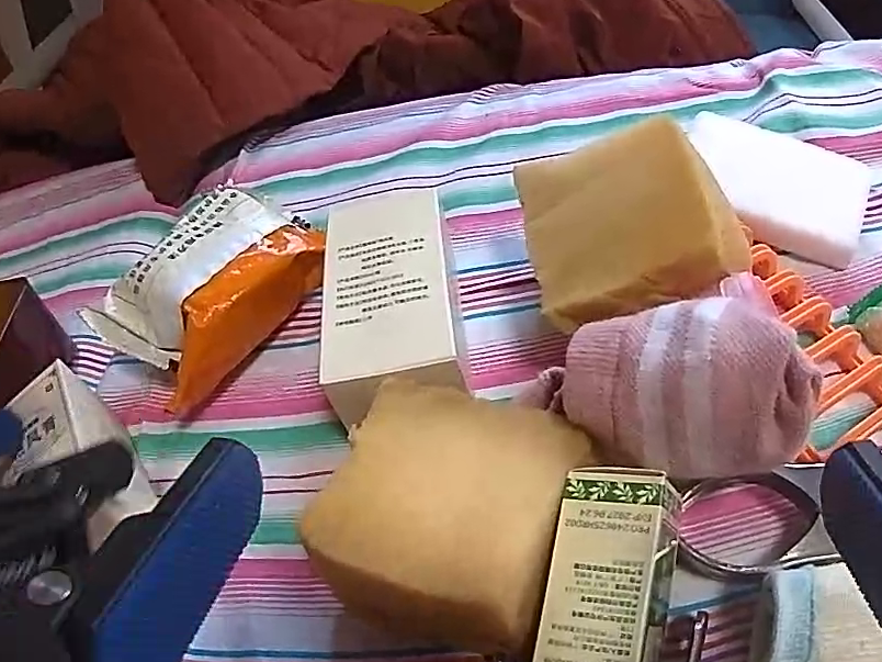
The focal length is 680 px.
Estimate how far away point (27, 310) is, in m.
0.267
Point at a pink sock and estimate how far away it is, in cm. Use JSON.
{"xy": [685, 386], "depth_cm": 17.9}
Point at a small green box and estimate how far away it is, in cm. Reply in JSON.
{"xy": [605, 585], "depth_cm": 16.6}
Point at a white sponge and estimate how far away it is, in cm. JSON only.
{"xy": [783, 178], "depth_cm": 29.8}
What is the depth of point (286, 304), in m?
0.292
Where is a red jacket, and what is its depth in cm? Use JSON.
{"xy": [237, 47], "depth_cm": 41.1}
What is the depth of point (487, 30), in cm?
47.2
